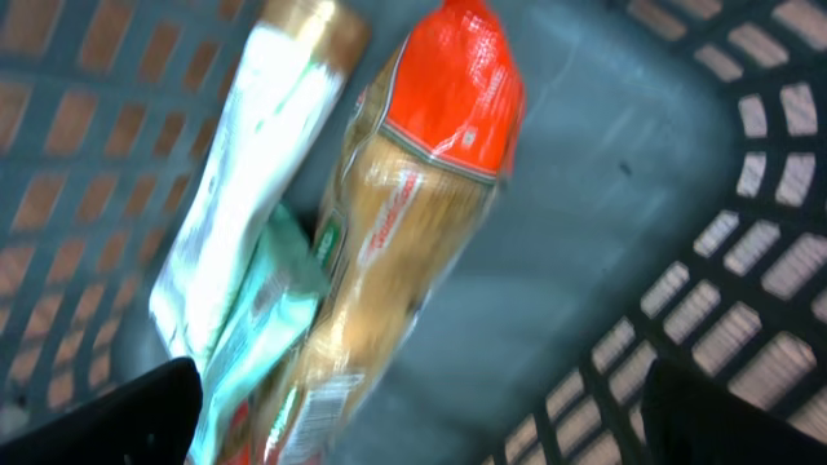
Prompt: Does the teal packet at (286, 286) come before or after the image centre in a left-to-right scan?
Response: before

Prompt: Is this statement false or true: the teal packet at (286, 286) is not to the right of the orange-ended spaghetti pack?
Response: true

